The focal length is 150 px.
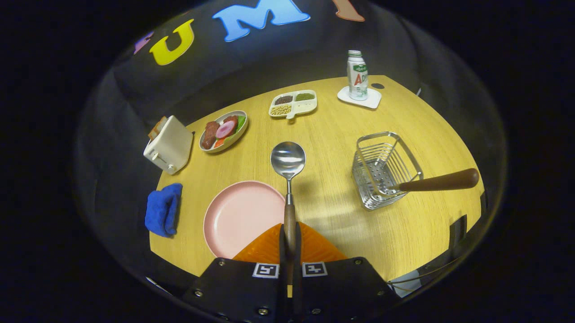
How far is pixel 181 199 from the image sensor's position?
0.350 metres

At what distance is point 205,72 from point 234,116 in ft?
1.231

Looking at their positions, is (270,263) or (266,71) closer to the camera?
(270,263)

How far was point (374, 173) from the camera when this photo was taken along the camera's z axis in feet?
0.811

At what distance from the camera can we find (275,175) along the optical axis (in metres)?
0.316

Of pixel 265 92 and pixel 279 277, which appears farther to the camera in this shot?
pixel 265 92

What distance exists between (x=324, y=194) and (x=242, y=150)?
267 millimetres

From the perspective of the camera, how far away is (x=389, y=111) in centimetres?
35.0

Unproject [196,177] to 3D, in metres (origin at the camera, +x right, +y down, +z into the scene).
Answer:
(-0.291, 0.035, 0.387)

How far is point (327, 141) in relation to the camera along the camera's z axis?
33.7 centimetres

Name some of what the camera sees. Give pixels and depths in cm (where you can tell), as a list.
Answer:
- brown wooden handle [290, 226]: 13.0 cm
- silver wire cutlery holder [382, 168]

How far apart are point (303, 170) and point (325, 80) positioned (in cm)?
58.2

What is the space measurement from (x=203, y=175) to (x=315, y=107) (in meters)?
0.411

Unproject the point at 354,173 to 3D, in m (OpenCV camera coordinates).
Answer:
(0.111, 0.013, 0.242)

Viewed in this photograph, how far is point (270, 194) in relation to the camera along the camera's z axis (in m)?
0.271

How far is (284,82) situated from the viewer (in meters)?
0.599

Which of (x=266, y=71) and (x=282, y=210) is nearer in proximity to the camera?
(x=282, y=210)

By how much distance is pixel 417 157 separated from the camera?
24.3 centimetres
